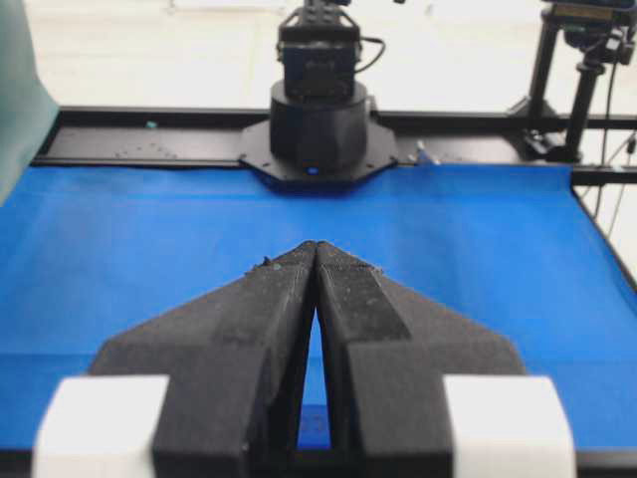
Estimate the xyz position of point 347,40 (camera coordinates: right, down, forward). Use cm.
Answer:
(4.3, -20.8, 67.7)

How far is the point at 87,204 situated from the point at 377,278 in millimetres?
610

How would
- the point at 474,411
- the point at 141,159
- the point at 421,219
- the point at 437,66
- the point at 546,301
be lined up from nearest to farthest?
the point at 474,411, the point at 546,301, the point at 421,219, the point at 141,159, the point at 437,66

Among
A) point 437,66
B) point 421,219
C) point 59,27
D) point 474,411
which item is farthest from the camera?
point 59,27

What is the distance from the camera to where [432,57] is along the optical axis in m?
2.82

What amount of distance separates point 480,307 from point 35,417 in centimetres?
36.2

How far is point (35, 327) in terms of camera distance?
1.688ft

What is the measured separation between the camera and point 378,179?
71.7cm

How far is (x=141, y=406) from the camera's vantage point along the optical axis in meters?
0.08

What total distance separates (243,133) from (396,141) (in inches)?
7.86

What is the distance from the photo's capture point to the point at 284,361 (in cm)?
11.0

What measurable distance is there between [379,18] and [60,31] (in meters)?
1.65

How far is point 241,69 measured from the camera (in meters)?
2.74

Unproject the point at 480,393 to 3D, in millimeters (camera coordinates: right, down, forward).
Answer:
(21, 19, 77)

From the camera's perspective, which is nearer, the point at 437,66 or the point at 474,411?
the point at 474,411

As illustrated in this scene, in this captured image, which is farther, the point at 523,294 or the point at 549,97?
the point at 549,97

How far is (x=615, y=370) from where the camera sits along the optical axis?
1.587ft

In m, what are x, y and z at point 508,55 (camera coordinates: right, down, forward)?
(0.906, -0.812, 2.855)

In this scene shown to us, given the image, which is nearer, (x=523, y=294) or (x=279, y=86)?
(x=523, y=294)

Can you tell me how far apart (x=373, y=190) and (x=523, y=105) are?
29.6 cm

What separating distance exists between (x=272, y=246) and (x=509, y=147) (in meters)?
0.37

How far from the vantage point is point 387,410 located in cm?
7.8

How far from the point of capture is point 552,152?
0.80 meters
